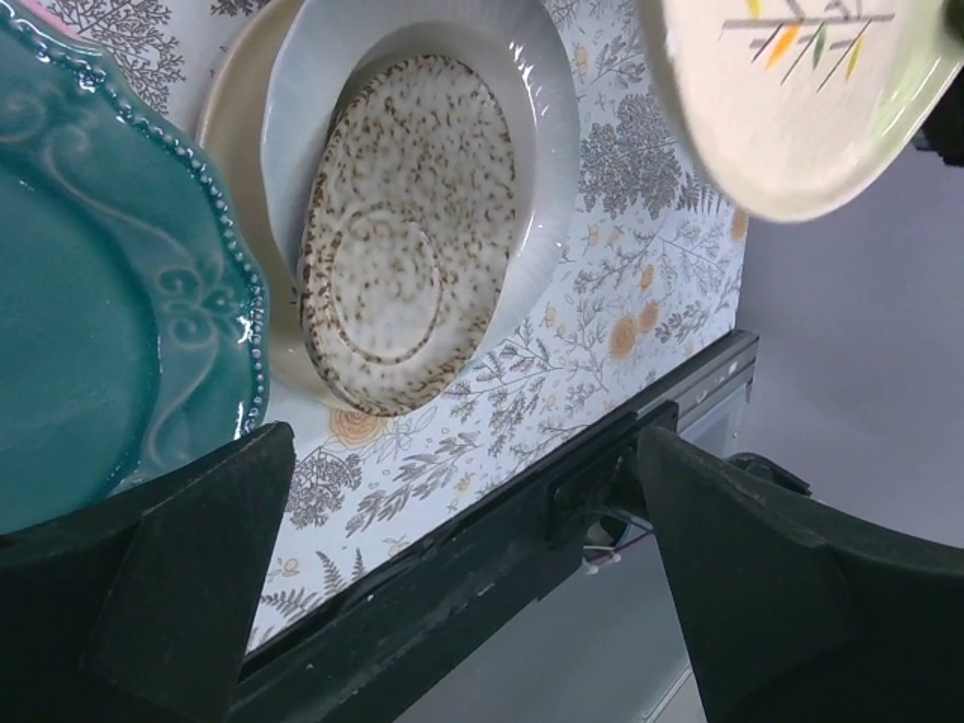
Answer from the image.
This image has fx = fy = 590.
Q1. depth of the white ribbed plate near (541, 137)
Options: 7.3 centimeters | 11.8 centimeters | 30.5 centimeters | 18.9 centimeters
A1. 30.5 centimeters

Q2. Is the white ribbed plate near (541, 137) positioned to the left or right of the gripper in this frame?
Options: right | left
A2. right

